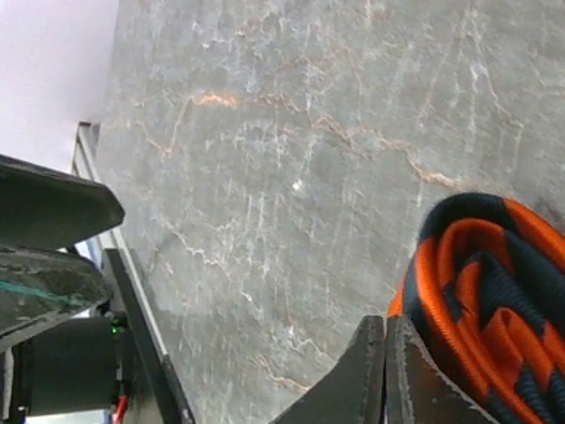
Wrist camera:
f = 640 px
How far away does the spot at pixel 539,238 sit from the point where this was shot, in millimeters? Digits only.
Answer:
136
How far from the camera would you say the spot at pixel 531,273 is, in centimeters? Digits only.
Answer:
13.6
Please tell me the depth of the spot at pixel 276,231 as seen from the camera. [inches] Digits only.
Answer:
10.8
